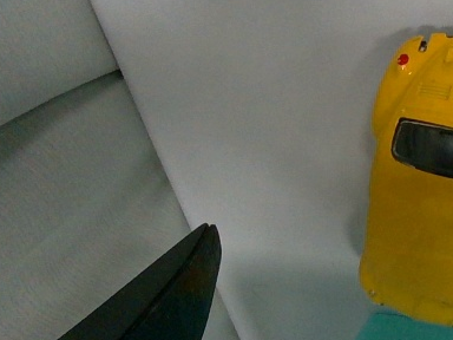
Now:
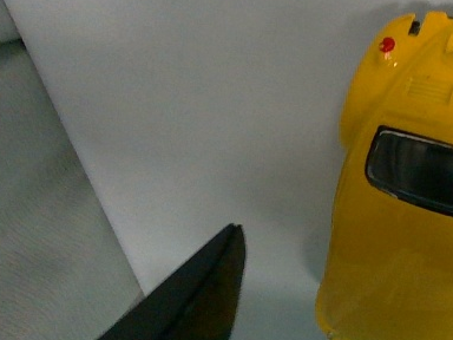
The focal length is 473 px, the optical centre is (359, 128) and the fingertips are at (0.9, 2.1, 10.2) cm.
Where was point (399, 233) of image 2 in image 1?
[419, 195]
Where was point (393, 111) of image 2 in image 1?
[409, 107]
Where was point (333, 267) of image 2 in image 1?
[372, 229]
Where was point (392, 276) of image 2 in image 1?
[415, 229]
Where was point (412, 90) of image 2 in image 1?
[422, 91]
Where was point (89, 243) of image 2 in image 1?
[170, 233]
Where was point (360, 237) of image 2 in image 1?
[389, 202]
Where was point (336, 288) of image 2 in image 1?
[376, 246]
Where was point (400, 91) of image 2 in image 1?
[414, 92]
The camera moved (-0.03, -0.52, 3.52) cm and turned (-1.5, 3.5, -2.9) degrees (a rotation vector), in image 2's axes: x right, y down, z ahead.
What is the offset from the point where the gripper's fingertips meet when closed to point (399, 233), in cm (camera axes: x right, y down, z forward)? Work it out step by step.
Same point in image 1: (419, 195)
Lens distortion: small
Corrected for the turn = (419, 195) rotated by (1.5, -3.5, 2.9) degrees = (387, 184)
Shift in y = 184 - 233 = -49 px
Pixels from centre = 184 - 128 = 56 px
Depth = (focal length · move down - pixels from centre · move ahead) / shift = (473 · (-0.52) - 56 · 3.52) / (-49) = (-245.96 - 197.12) / (-49) = -443.08 / (-49) = 9.0 cm
Right of the camera = (x - centre x) · depth / focal length = (399 - 359) · 9.0 / 473 = 0.8 cm
Down from the camera = (y - centre y) · depth / focal length = (233 - 128) · 9.0 / 473 = 2.0 cm
Offset = (right, down, depth) - fingertips = (0.8, 2.0, 9.0) - (0.9, 2.1, 10.2) = (-0.1, -0.1, -1.2) cm
Is that point where the fingertips would close? yes
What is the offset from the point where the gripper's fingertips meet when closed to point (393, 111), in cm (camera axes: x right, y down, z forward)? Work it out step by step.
Same point in image 1: (409, 107)
Lens distortion: small, but the point shifts too little to triangulate reliably
Estimated depth ≈ 8.8 cm
Right of the camera = (x - centre x) · depth / focal length = (393 - 359) · 8.8 / 473 = 0.6 cm
Down from the camera = (y - centre y) · depth / focal length = (111 - 128) · 8.8 / 473 = -0.3 cm
Offset = (right, down, depth) - fingertips = (0.6, -0.3, 8.8) - (0.9, 2.1, 10.2) = (-0.3, -2.4, -1.4) cm
Is that point where the fingertips would close? no
